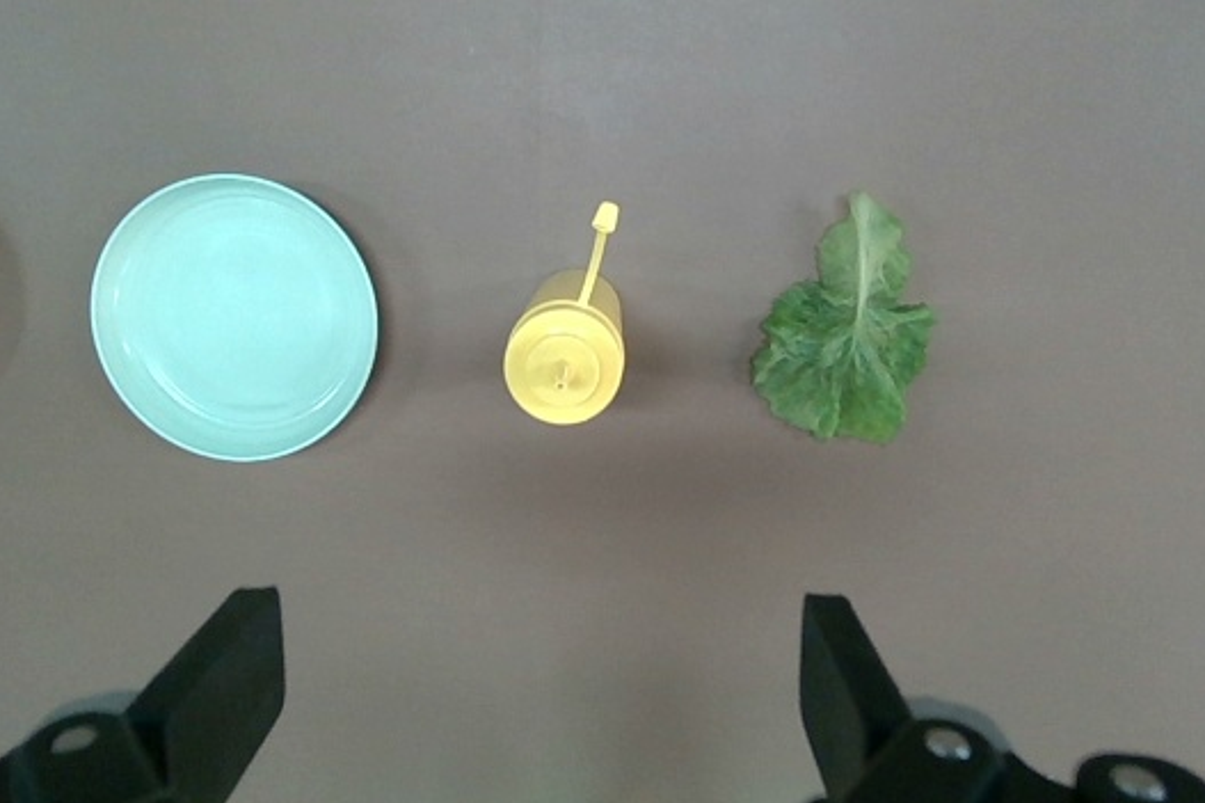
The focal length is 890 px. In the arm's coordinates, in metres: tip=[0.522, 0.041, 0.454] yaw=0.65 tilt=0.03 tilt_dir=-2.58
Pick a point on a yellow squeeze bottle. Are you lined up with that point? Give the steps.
Yellow squeeze bottle: at (565, 346)
Spot straight below the gripper: (601, 347)
Offset right in the image ≈ -0.017 m
Offset up in the image ≈ 0.002 m
Image right, in the arm's axes = (cos(yaw), sin(yaw)) = (cos(0.65), sin(0.65)) = (0.796, 0.605)
Image up, in the arm's axes = (-sin(yaw), cos(yaw)) = (-0.605, 0.796)
Move = offset right × image right + offset up × image up = -0.017 × (0.796, 0.605) + 0.002 × (-0.605, 0.796) = (-0.015, -0.009) m
New position = tip + move = (0.522, 0.041) + (-0.015, -0.009) = (0.507, 0.032) m
Length of the move = √((-0.015)² + (-0.009)²) = 0.017 m
Lined up (within 0.02 m)? 0.017 < 0.02, so yes
